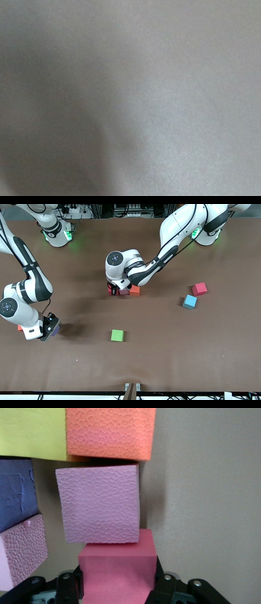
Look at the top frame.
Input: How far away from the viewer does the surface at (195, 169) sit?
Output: around 0.255 m
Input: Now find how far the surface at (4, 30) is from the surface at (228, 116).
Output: around 0.168 m
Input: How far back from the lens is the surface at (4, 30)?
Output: around 0.245 m
